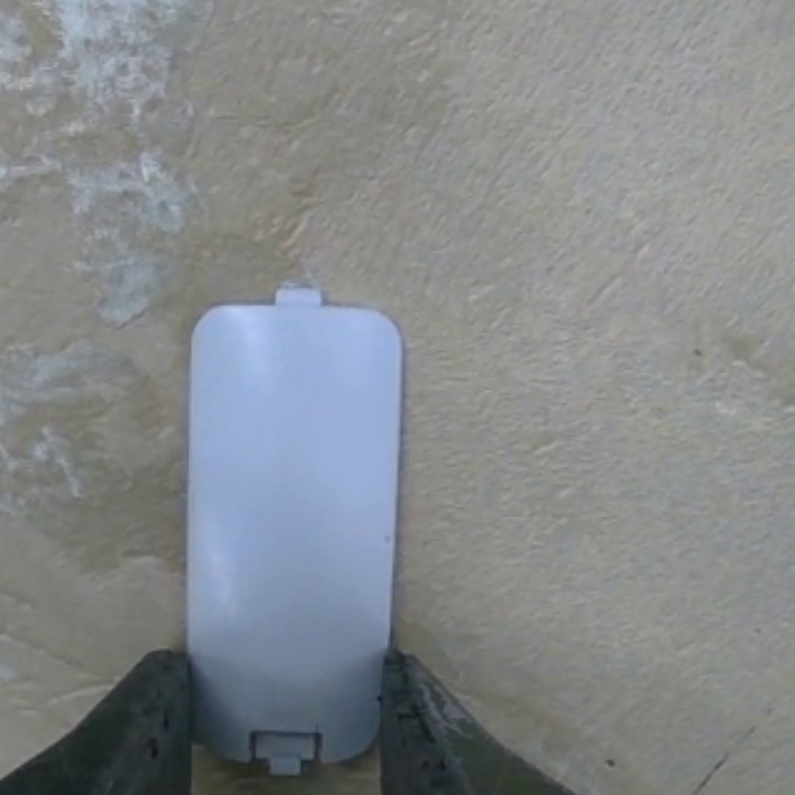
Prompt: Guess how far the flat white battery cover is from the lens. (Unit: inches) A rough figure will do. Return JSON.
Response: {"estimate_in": 6}

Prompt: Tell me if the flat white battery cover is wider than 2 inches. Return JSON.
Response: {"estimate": false}

